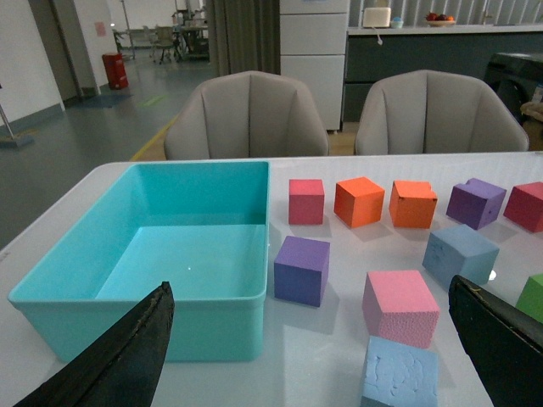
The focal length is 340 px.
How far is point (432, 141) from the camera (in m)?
1.052
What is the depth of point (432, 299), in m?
0.341
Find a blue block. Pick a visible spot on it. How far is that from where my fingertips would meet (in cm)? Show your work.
Where the fingertips would meet: at (301, 279), depth ≈ 10.2 cm
Blue block: at (400, 372), depth ≈ 27.5 cm
Forward = object depth - fingertip depth = 27.5 - 10.2 = 17.3 cm
Right of the fingertips ≈ 9.7 cm
Down from the fingertips ≈ 11.4 cm
Distance = sqrt(forward^2 + right^2 + down^2) = sqrt(17.3^2 + 9.7^2 + 11.4^2) = 22.9 cm
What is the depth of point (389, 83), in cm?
103.3
